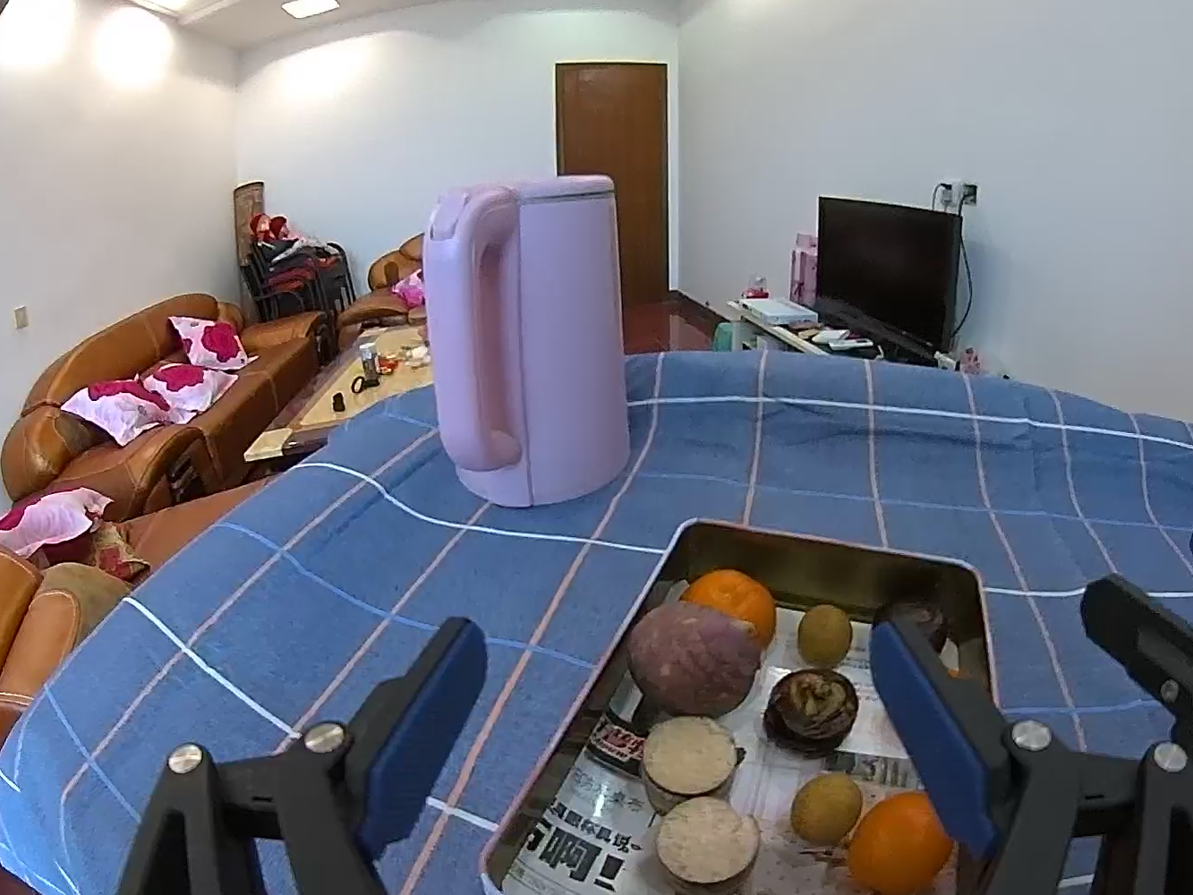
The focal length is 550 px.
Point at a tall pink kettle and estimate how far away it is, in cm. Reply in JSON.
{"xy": [519, 261], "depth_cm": 29.2}
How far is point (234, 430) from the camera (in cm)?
163.4
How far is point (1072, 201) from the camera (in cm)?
104.0
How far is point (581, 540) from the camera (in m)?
0.332
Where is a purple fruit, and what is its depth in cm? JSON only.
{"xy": [693, 657], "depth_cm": 18.3}
